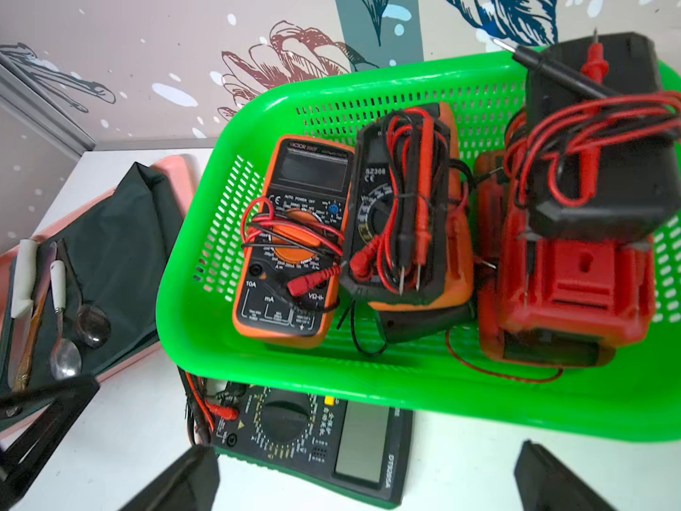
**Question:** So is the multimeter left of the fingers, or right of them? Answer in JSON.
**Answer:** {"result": "left"}

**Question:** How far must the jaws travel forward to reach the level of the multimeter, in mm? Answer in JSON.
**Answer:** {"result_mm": 111}

